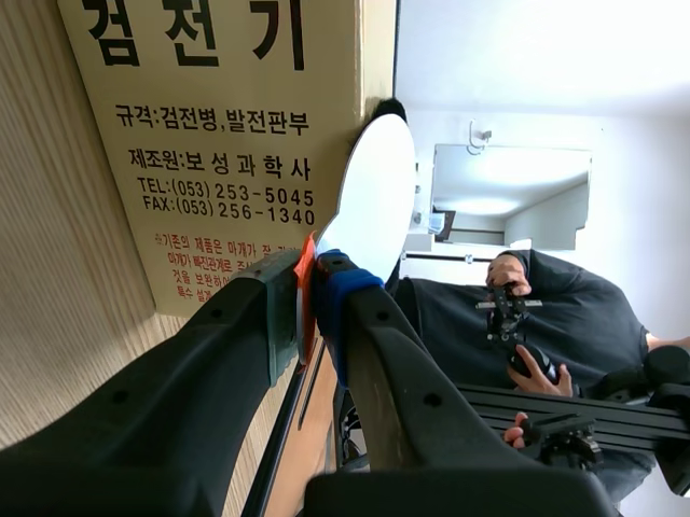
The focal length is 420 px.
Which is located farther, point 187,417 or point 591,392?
point 591,392

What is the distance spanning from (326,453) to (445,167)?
2.632 meters

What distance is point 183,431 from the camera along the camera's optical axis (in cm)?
6.4

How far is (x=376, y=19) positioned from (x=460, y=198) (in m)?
3.369

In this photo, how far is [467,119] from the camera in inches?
110.48

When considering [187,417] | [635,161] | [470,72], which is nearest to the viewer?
[187,417]

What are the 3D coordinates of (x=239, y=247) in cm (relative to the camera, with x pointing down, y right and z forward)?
(-0.4, -4.5, 17.1)

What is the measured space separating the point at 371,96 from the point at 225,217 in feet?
0.233

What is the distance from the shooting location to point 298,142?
5.55 inches

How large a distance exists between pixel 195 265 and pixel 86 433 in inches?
5.28

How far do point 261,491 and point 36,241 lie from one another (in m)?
0.337

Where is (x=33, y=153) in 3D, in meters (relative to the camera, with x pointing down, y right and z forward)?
(-0.033, -0.103, 0.135)

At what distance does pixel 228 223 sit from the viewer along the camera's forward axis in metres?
0.166

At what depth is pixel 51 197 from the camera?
14.3 cm

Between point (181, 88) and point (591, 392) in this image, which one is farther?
point (591, 392)

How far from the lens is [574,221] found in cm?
274.6

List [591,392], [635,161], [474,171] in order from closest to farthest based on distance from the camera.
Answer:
[591,392] → [635,161] → [474,171]

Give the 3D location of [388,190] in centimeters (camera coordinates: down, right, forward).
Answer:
(-2.5, 1.4, 15.7)

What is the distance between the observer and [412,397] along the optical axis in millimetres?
65

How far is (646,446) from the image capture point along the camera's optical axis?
775 mm

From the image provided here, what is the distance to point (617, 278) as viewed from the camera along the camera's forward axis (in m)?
2.594

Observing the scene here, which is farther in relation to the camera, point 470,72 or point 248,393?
point 470,72
